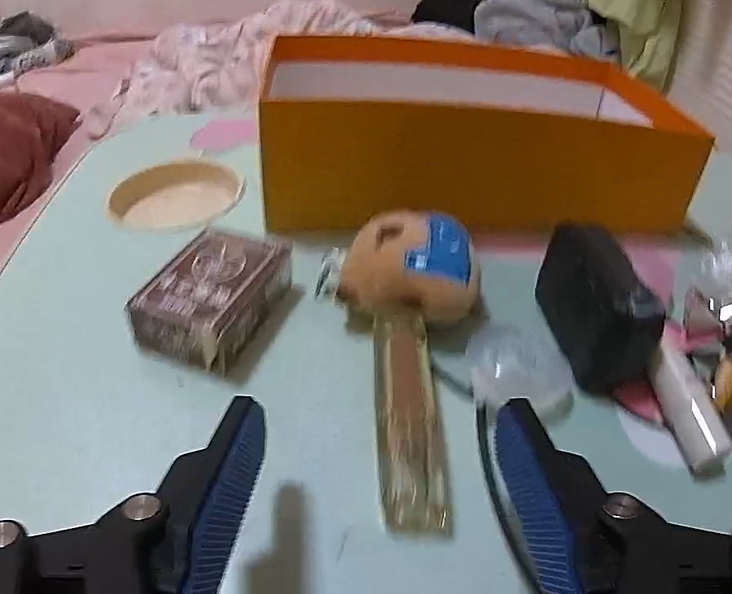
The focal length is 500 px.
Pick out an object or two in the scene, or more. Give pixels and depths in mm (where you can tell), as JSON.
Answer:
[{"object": "long clear bottle", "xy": [409, 427]}, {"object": "orange box", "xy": [478, 168], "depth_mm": 217}, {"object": "tabletop", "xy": [71, 388], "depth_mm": 155}]

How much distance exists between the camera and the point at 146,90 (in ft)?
2.528

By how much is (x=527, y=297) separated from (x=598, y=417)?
67 mm

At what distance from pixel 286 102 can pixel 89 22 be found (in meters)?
1.548

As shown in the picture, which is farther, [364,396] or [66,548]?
[364,396]

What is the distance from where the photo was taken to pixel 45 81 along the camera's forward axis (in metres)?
1.040

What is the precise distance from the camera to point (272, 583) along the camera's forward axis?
0.115 m

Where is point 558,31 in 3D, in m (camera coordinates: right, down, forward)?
(0.507, -0.697, 1.113)

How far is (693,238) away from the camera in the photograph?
0.261m

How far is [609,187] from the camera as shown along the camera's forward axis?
0.753 feet

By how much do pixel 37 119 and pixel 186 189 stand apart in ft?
2.319

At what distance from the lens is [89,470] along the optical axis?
0.133 meters

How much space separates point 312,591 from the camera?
0.375 feet

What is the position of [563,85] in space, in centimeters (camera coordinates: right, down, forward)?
(14.0, -14.9, 31.2)

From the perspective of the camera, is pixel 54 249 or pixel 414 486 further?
pixel 54 249

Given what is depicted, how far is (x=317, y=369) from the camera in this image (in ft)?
0.567

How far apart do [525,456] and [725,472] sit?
111 millimetres

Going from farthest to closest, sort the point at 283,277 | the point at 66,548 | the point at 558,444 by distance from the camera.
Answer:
1. the point at 283,277
2. the point at 558,444
3. the point at 66,548
